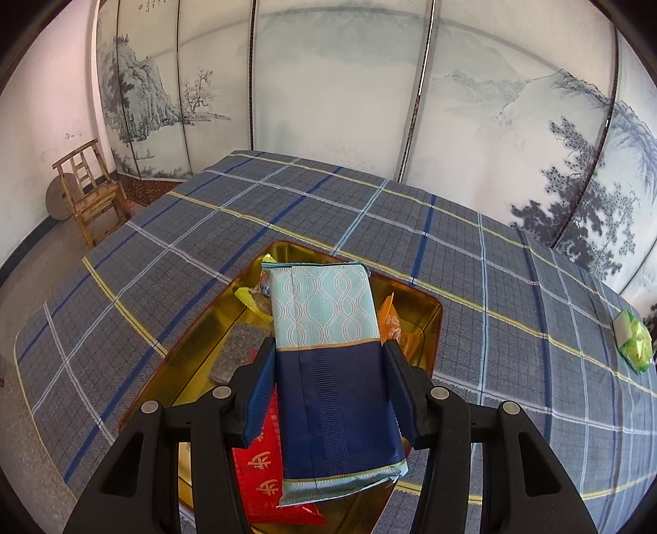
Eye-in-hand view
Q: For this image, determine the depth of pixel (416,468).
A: It's roughly 6.0 in from the lens.
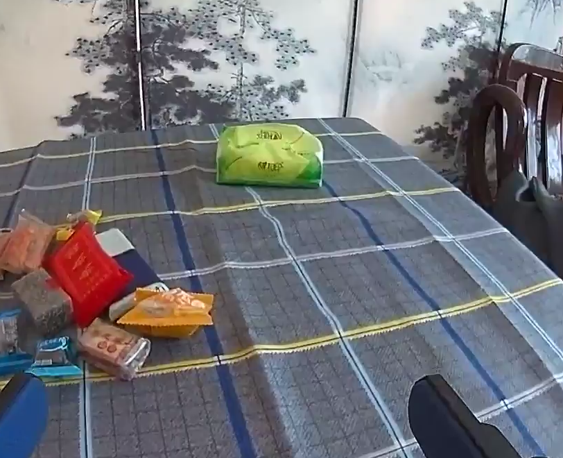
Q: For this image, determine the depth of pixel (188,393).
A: It's roughly 11.3 in from the lens.
